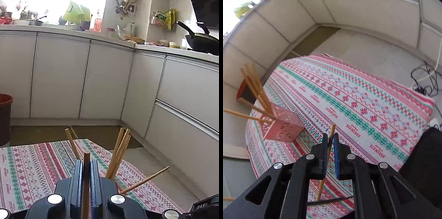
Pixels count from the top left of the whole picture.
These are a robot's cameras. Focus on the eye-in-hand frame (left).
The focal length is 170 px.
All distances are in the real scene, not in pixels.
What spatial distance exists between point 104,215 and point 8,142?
3.835 ft

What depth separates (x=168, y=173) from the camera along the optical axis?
1.064 metres

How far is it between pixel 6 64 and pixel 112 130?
3.341 ft

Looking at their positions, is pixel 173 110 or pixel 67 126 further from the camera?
pixel 67 126

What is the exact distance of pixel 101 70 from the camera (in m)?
1.371

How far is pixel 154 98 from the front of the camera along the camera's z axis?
1232 millimetres

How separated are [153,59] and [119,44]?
0.307m

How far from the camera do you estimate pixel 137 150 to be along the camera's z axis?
1301 millimetres

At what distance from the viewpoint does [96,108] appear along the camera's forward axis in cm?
148.3

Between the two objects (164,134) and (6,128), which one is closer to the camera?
(6,128)

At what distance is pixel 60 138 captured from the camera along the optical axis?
4.012ft

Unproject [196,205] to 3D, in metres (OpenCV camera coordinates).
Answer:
(0.135, 0.137, 0.207)

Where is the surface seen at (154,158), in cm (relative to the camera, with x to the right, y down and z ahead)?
(34.3, 35.7, 123.0)

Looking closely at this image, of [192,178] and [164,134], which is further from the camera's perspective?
[164,134]

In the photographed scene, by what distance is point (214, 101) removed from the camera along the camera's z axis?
80.1 cm

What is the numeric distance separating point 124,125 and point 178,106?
682mm

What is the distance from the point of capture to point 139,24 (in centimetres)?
178.8
